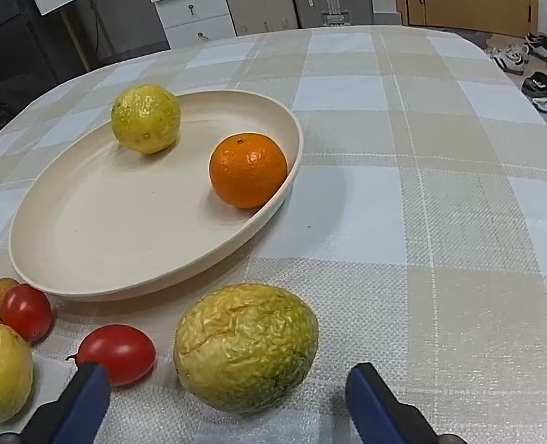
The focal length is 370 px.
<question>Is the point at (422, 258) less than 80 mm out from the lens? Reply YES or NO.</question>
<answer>NO</answer>
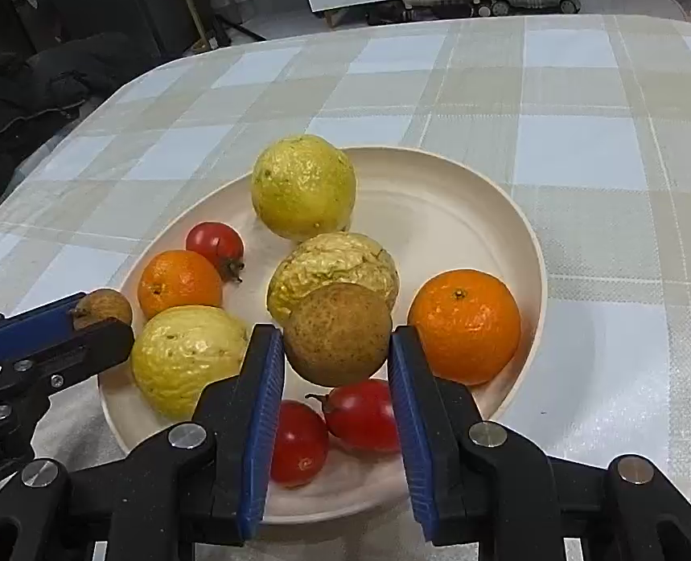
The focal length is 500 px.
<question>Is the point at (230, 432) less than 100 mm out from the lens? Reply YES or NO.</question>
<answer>YES</answer>
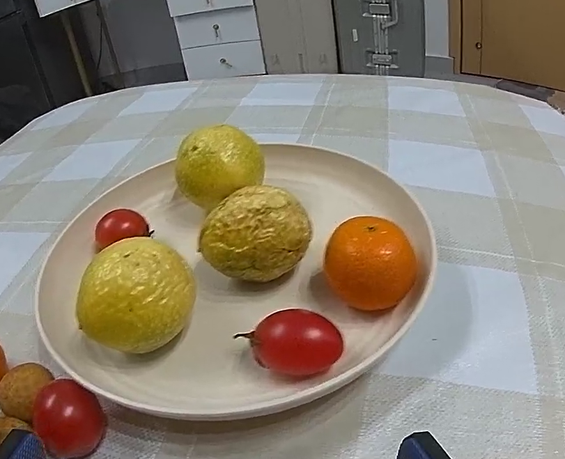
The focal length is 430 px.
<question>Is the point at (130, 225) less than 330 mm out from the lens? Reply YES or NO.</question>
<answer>YES</answer>
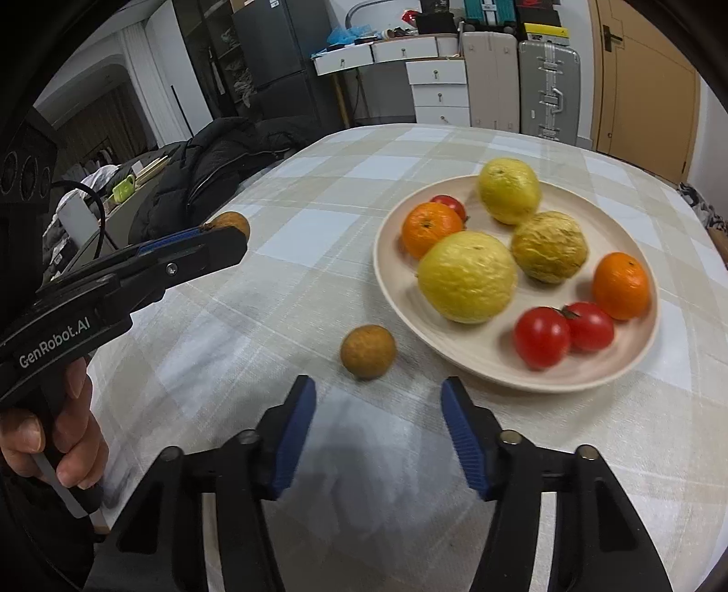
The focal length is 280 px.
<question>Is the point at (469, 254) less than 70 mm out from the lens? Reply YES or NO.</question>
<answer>NO</answer>
